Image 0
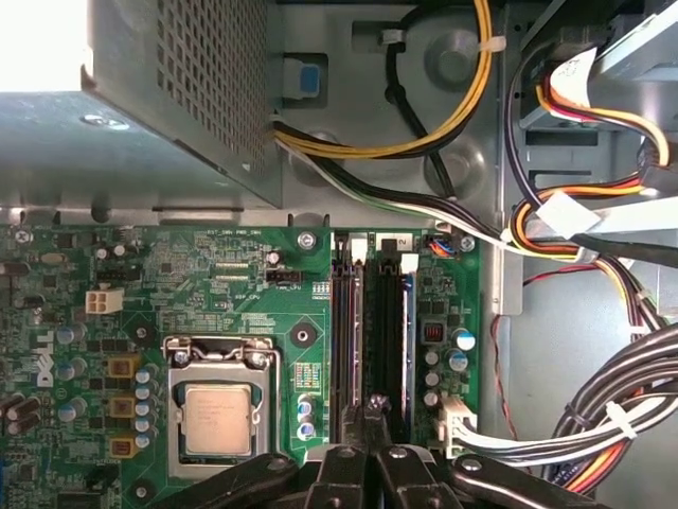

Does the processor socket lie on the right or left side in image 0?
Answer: left
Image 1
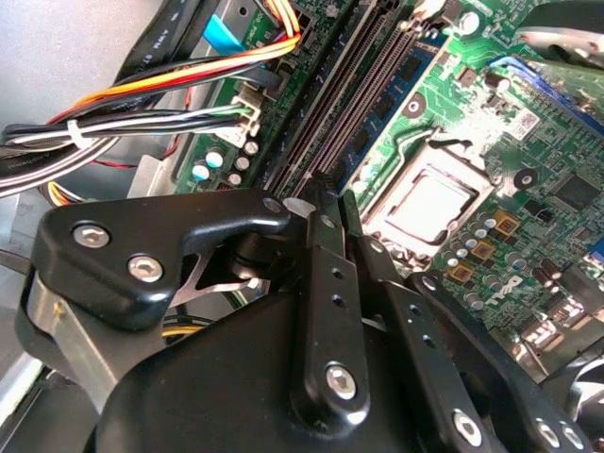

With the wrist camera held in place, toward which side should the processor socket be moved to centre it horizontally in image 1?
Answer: left
